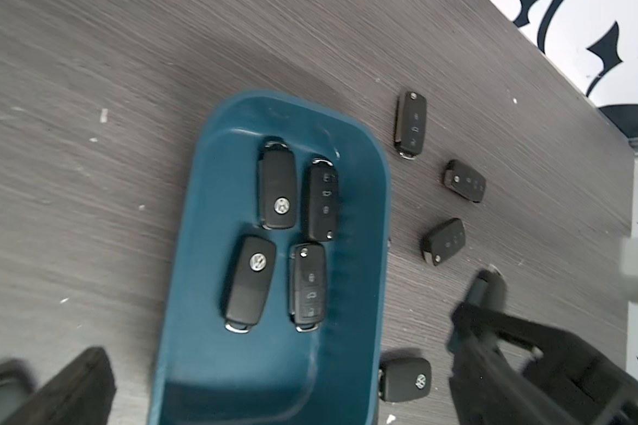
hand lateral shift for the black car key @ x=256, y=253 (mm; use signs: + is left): +16
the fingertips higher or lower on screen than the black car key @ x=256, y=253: lower
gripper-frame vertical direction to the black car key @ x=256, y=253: down
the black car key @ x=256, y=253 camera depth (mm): 286
